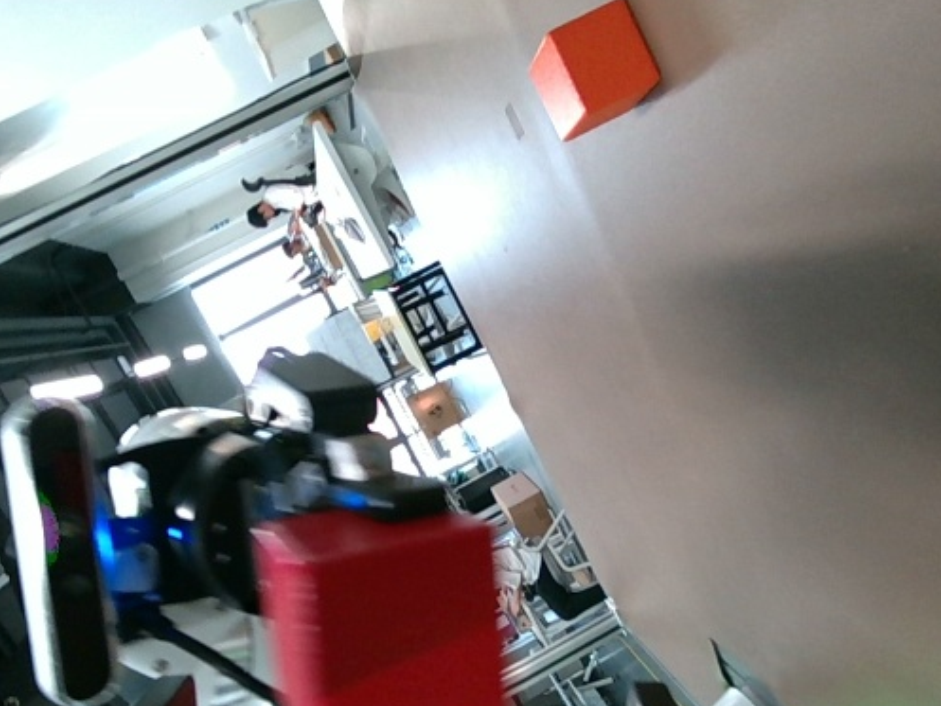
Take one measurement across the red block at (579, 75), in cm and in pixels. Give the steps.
Actual size ≈ 6.6 cm
Endpoints: (541, 94), (645, 44)
Size in the image = sqrt((645 - 541)^2 + (94 - 44)^2) = 115 px
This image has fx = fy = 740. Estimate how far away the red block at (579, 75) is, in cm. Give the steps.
Depth = focal length * actual size / size in the image = 740 * 6.6 / 115 = 42.5 cm
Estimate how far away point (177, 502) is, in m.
0.307
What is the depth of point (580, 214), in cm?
61.6
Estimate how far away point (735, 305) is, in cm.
45.2
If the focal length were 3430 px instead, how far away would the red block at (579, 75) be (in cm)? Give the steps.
Depth = focal length * actual size / size in the image = 3430 * 6.6 / 115 = 196.9 cm
